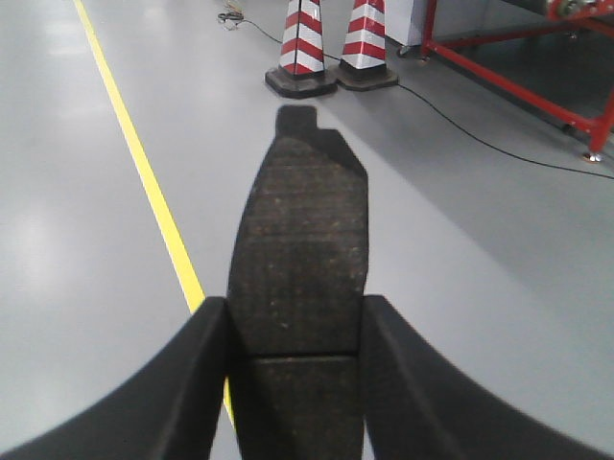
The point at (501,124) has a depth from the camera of 2.38 m.
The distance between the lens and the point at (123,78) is 2.68 m.
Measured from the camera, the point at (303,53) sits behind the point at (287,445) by 2.41 m.
